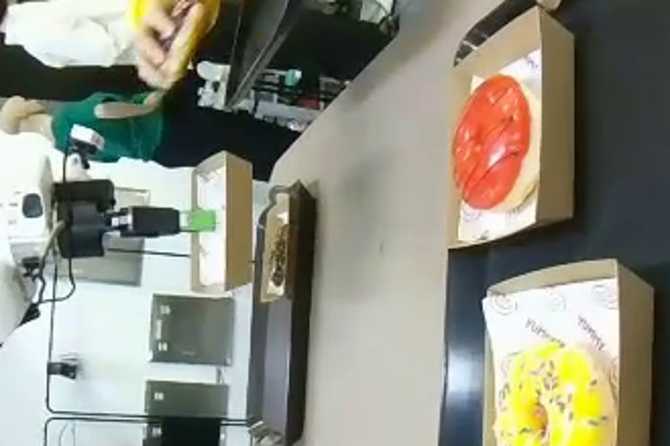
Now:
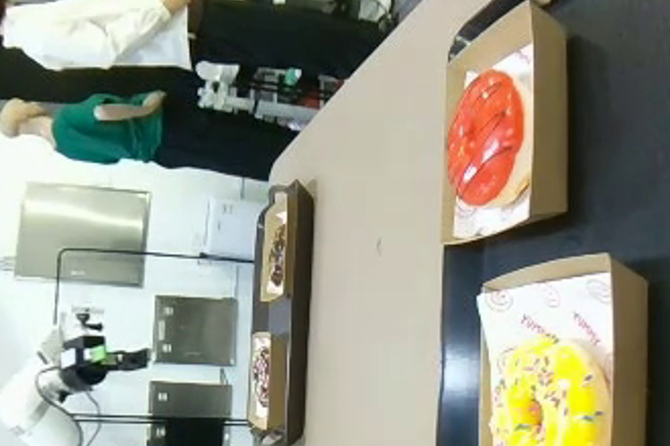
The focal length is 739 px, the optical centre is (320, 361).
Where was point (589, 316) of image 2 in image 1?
[595, 321]
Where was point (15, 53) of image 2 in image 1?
[16, 51]
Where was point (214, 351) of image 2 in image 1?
[211, 350]
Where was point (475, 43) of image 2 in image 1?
[482, 48]
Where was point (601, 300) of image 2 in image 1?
[607, 305]
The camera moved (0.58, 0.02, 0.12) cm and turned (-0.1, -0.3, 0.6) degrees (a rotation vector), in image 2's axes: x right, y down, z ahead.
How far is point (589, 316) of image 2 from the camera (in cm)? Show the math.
In image 1: (595, 321)
Lens distortion: too large to triangulate
Estimated depth ≈ 36.9 cm
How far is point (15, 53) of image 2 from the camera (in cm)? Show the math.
In image 1: (16, 51)
Lens distortion: too large to triangulate
Estimated depth ≈ 457.7 cm
